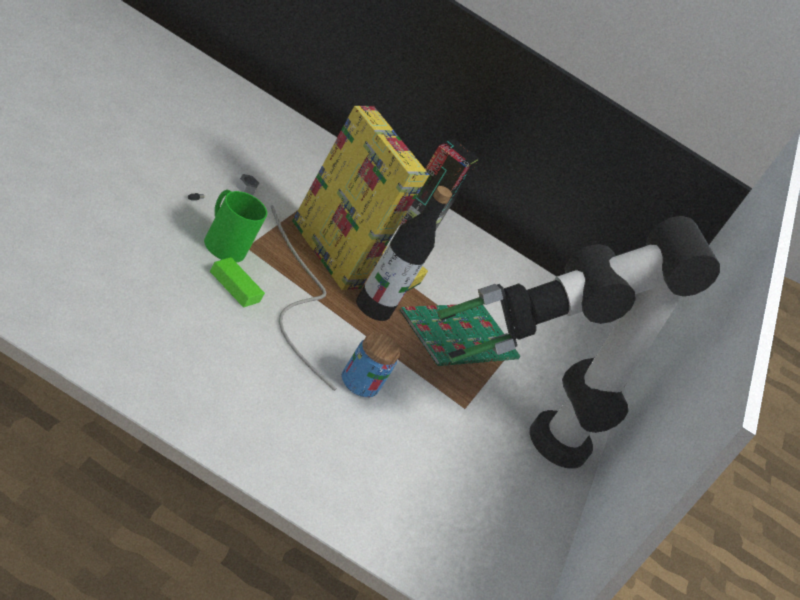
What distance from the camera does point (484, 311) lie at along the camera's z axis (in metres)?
2.980

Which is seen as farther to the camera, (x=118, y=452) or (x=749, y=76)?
(x=749, y=76)

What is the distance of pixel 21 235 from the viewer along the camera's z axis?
2499 millimetres

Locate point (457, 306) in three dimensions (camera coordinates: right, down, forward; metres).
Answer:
(0.098, 0.011, 2.467)

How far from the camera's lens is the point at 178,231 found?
271.6 centimetres

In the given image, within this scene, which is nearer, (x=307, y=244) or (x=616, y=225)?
(x=307, y=244)

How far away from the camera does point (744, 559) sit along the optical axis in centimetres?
429.3

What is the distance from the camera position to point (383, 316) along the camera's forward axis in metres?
2.796

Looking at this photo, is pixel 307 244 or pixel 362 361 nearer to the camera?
pixel 362 361

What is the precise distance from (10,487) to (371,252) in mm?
1052

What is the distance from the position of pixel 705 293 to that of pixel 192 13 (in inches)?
52.29

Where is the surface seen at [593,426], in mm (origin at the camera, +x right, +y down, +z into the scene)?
(357, 234, 2671)

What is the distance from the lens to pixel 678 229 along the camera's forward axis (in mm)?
2466

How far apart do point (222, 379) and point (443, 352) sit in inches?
20.36

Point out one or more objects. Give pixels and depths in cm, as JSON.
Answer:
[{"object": "block", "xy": [237, 282], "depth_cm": 263.7}, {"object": "box", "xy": [359, 197], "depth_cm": 276.2}]

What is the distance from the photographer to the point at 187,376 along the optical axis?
2428mm

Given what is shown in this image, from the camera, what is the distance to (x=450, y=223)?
10.495 ft

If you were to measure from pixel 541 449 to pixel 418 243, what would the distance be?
0.450m
